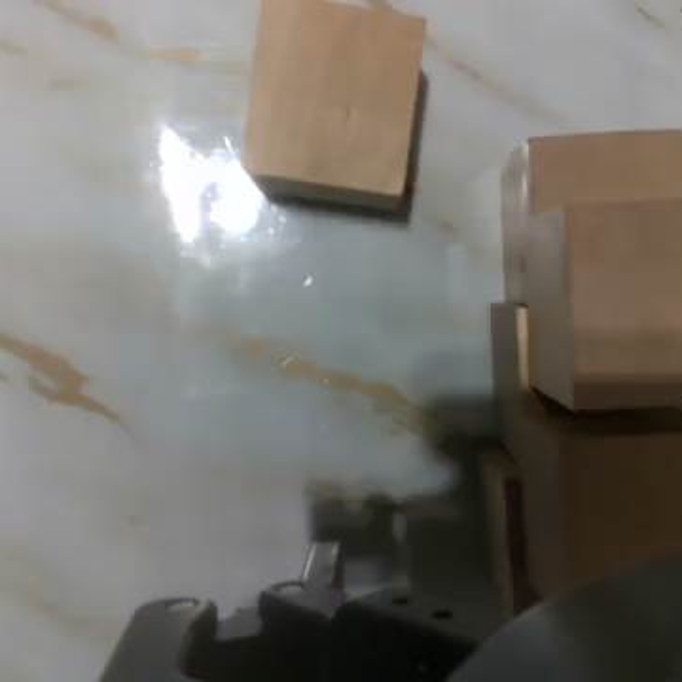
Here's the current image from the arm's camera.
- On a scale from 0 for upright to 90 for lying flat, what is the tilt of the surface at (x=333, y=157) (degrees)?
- 89 deg
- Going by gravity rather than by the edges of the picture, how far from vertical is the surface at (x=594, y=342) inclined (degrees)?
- 88 deg
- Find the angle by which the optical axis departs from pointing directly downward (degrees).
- 4 deg
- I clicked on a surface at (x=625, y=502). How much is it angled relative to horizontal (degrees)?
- 4 deg
